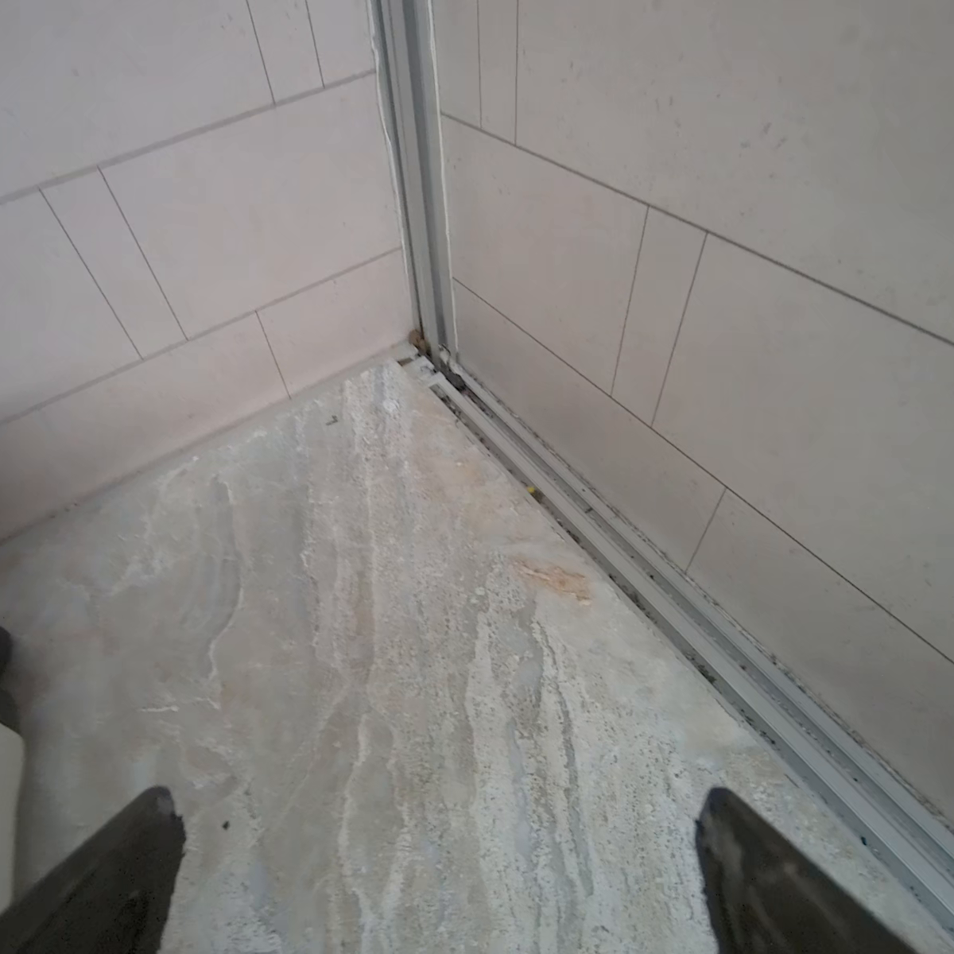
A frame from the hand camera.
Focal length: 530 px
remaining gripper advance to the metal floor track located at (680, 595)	248 mm
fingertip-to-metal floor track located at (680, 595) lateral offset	right by 183 mm
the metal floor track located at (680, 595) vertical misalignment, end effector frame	down by 131 mm
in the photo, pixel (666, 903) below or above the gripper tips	below
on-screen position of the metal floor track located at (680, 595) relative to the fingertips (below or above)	above
